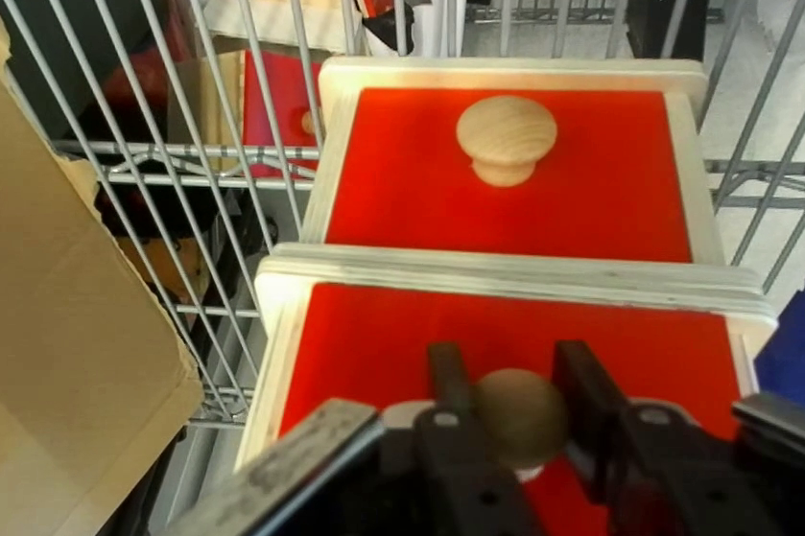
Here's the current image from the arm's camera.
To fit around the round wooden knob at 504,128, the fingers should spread 1.2 inches.
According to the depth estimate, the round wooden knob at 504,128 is 9.3 inches from the camera.
